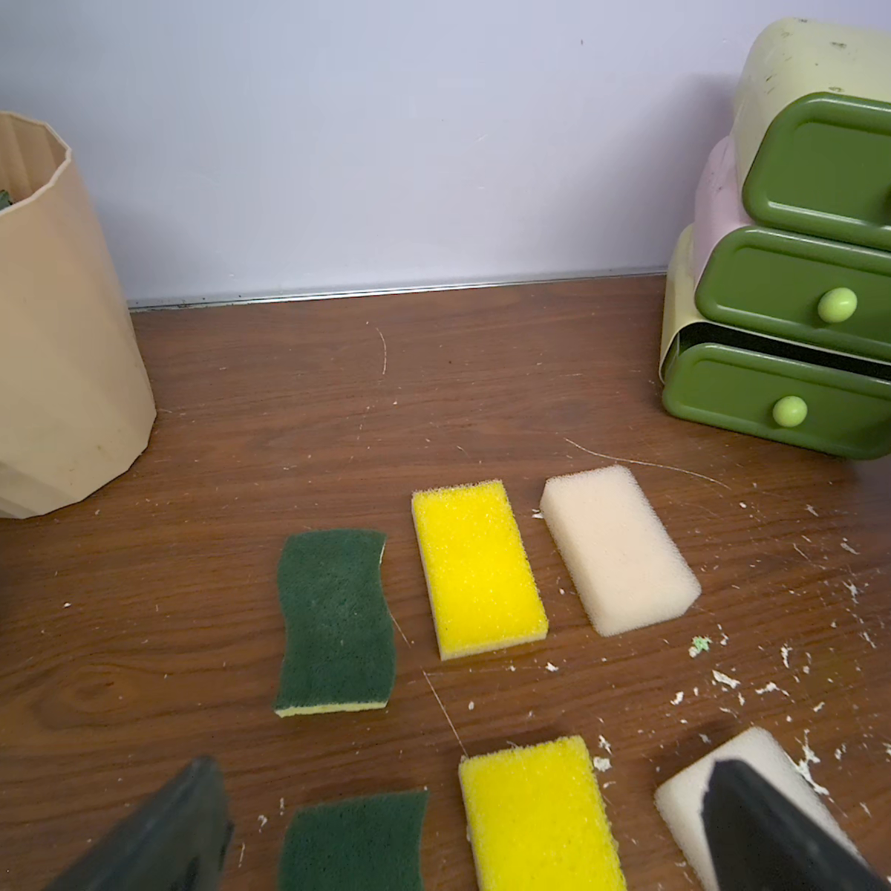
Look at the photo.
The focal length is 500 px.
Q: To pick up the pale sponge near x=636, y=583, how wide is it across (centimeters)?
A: 7.6 cm or so.
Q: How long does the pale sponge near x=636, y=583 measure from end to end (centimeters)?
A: 11.2 cm end to end.
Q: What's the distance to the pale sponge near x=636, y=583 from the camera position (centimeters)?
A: 33.3 cm.
